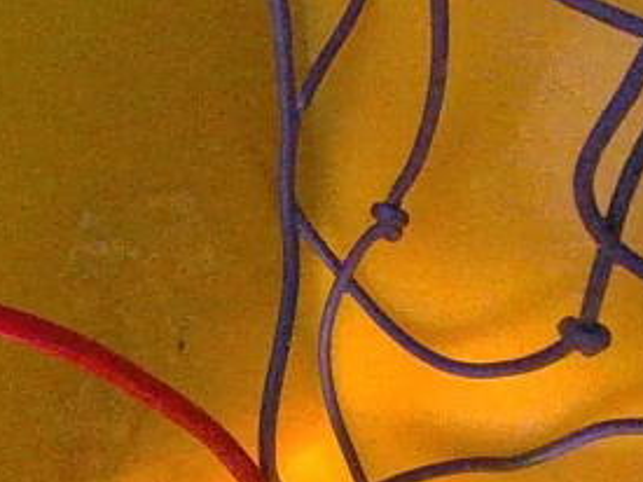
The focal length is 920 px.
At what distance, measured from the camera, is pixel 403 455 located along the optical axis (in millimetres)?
130

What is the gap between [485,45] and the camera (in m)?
0.113

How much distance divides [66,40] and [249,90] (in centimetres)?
3.0

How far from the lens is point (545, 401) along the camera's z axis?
0.117m

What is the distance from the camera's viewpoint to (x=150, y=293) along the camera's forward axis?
0.110m

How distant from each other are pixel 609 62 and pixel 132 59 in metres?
0.054

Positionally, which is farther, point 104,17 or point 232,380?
point 232,380

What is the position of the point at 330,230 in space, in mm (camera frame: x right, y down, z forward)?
(1, -2, 130)

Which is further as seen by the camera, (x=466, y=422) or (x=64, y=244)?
(x=466, y=422)

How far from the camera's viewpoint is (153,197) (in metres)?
0.109

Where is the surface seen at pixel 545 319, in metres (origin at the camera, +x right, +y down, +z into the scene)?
(0.027, 0.009, 0.115)

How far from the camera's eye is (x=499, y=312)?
0.387 feet

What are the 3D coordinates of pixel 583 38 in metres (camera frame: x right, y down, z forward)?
(0.029, -0.023, 0.107)

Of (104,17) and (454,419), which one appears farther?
(454,419)

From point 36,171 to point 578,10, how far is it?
63 millimetres

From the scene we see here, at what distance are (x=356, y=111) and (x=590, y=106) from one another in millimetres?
31

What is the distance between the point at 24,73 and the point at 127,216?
0.022 meters

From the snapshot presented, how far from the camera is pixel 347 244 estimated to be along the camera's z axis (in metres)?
0.129

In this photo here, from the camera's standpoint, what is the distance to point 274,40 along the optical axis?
0.119 m

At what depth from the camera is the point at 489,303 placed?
0.389 feet
